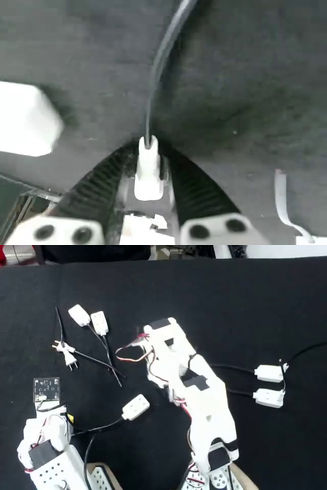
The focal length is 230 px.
How much distance separates the camera from the white outlet socket seen at x=25, y=120? [centimeters] -> 9 centimeters
Who's farther from the camera here, the point at x=182, y=55 or the white plug seen at x=148, y=176? -> the white plug seen at x=148, y=176
I wonder if the point at x=220, y=208 is further away from the camera than the point at x=24, y=188. -> no
